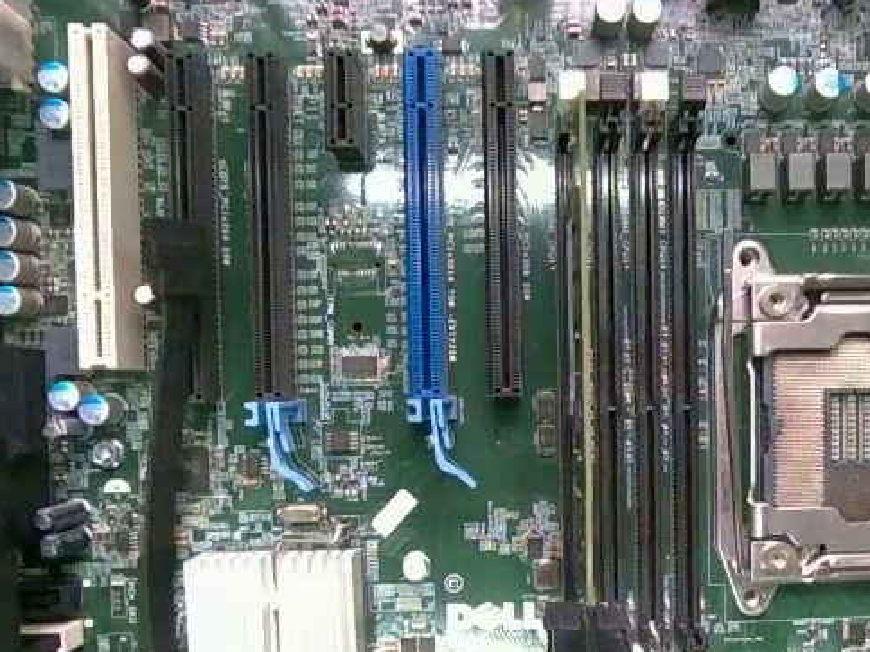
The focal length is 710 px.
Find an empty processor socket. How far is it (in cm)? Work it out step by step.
Position in the image: (858, 428)
Edge pixels: (843, 276), (854, 579)
Size in pixels = √((854 − 843)² + (579 − 276)²) = 303 px
Physical size ≈ 8.3 cm
Depth = focal length × physical size / size in pixels = 710 × 8.3 / 303 = 19.4 cm
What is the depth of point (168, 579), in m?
0.189
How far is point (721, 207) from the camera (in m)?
0.194
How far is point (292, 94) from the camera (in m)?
0.190
